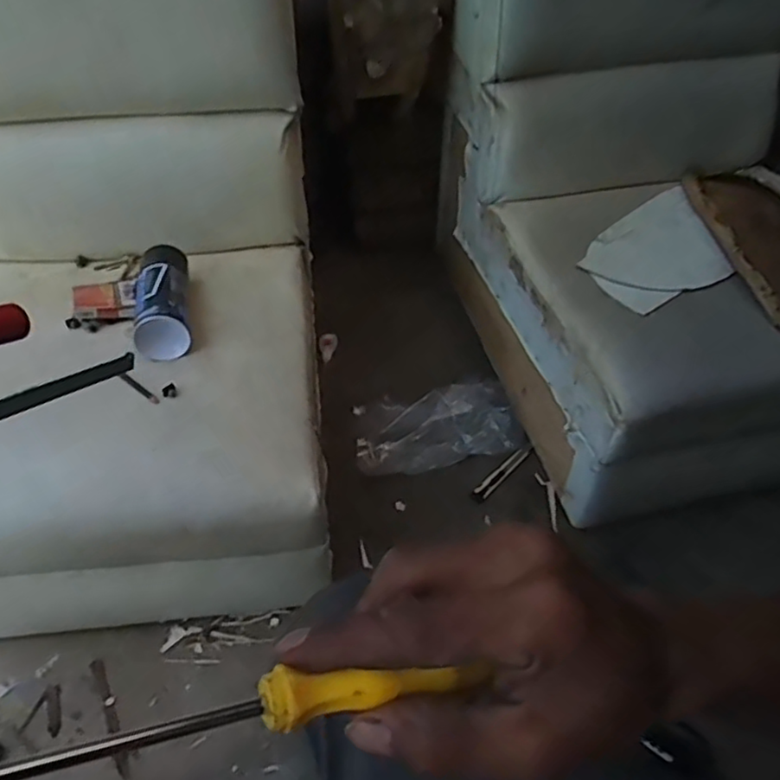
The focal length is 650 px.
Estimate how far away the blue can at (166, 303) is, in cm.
83.2
